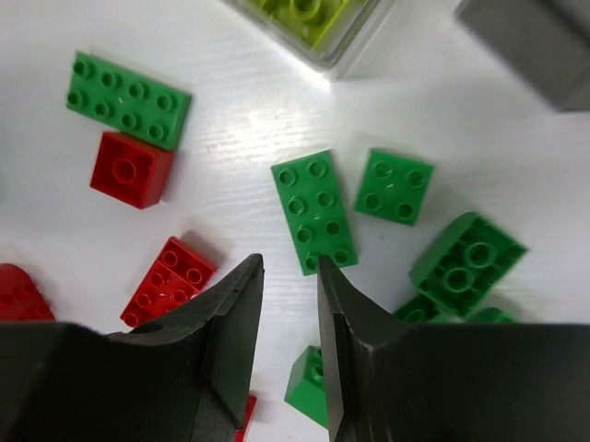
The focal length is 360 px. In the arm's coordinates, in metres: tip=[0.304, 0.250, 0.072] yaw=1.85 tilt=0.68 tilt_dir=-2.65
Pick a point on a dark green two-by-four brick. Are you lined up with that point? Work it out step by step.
Dark green two-by-four brick: pixel (306, 181)
Spot straight below the gripper: (306, 237)
Gap right in the image ~ 0.000 m
Gap up in the image ~ 0.029 m
Image right, in the arm's axes = (cos(yaw), sin(yaw)) = (cos(1.85), sin(1.85)) = (-0.276, 0.961)
Image up, in the arm's axes = (-sin(yaw), cos(yaw)) = (-0.961, -0.276)
Move = gap right * image right + gap up * image up = 0.000 * (-0.276, 0.961) + 0.029 * (-0.961, -0.276) = (-0.028, -0.008) m
Goal = tip + move = (0.304, 0.250) + (-0.028, -0.008) = (0.276, 0.242) m
Length of the move = sqrt((-0.028)**2 + (-0.008)**2) = 0.029 m
Lined up (within 0.02 m)? 0.029 >= 0.02, so no
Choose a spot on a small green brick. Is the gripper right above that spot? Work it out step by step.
Small green brick: pixel (109, 94)
Spot straight below the gripper: (306, 237)
Gap right in the image ~ -0.105 m
Gap up in the image ~ 0.075 m
Image right, in the arm's axes = (cos(yaw), sin(yaw)) = (cos(1.85), sin(1.85)) = (-0.276, 0.961)
Image up, in the arm's axes = (-sin(yaw), cos(yaw)) = (-0.961, -0.276)
Move = gap right * image right + gap up * image up = -0.105 * (-0.276, 0.961) + 0.075 * (-0.961, -0.276) = (-0.043, -0.122) m
Goal = tip + move = (0.304, 0.250) + (-0.043, -0.122) = (0.261, 0.128) m
Length of the move = sqrt((-0.043)**2 + (-0.122)**2) = 0.129 m
Lined up (within 0.02 m)? 0.129 >= 0.02, so no
